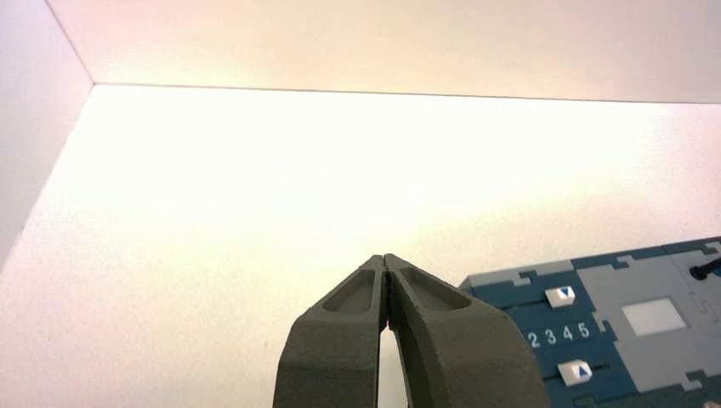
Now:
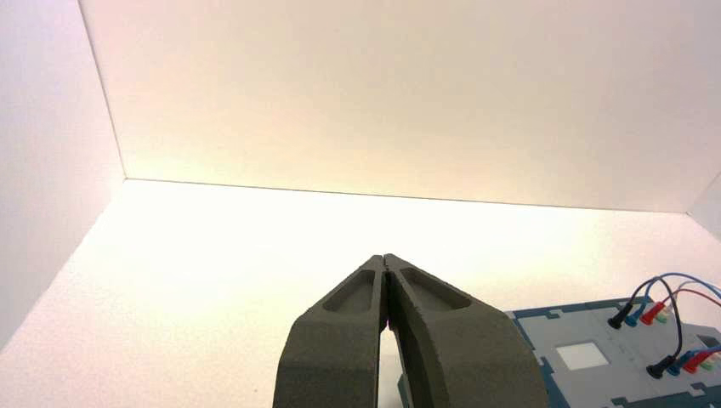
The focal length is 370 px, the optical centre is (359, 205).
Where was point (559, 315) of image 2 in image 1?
[628, 264]
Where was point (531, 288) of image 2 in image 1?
[585, 212]
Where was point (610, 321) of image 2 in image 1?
[692, 271]
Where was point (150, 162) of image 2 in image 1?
[118, 62]
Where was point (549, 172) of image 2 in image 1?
[626, 59]
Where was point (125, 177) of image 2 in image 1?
[92, 82]
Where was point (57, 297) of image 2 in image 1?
[34, 239]
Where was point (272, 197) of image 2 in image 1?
[273, 102]
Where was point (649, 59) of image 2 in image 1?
out of view
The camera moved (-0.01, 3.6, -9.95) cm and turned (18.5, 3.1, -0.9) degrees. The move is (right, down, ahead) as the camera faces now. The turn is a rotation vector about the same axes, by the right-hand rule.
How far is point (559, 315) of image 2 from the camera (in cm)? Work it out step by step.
Match in image 1: (628, 264)
Lens distortion: small
Corrected for the turn = (628, 264) rotated by (-18.5, -3.1, 0.9) degrees = (624, 397)
Parallax in y = 397 - 315 = 82 px
Pixels from centre = 397 - 205 = 192 px
Depth = (focal length * move down - pixels from centre * move ahead) / parallax = (370 * 3.6 - 192 * (-9.95)) / 82 = (1332 - (-1910.4)) / 82 = 3242.4 / 82 = 39.5 cm
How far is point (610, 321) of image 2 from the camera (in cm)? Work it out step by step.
Match in image 1: (692, 271)
Lens distortion: small
Corrected for the turn = (692, 271) rotated by (-18.5, -3.1, 0.9) degrees = (692, 406)
Parallax in y = 406 - 321 = 85 px
Pixels from centre = 406 - 205 = 201 px
Depth = (focal length * move down - pixels from centre * move ahead) / parallax = (370 * 3.6 - 201 * (-9.95)) / 85 = (1332 - (-1999.95)) / 85 = 3331.95 / 85 = 39.2 cm
